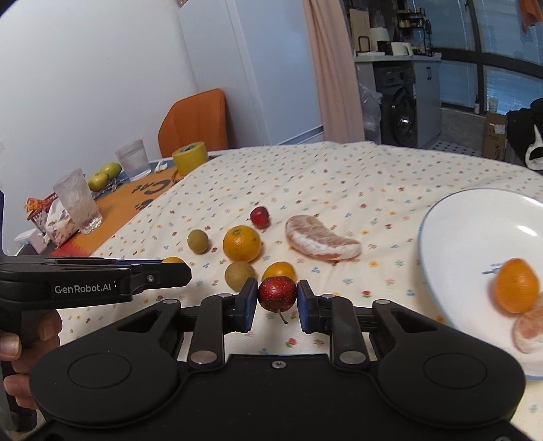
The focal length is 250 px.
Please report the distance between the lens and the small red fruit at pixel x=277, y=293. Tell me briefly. About 12.7 centimetres from the camera.
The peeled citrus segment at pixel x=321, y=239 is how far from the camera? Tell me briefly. 23.3 centimetres, roughly.
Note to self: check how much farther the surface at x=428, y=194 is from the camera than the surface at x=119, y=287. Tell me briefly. Roughly 16.2 centimetres.
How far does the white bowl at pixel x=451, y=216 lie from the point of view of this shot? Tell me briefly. Approximately 19.8 centimetres.
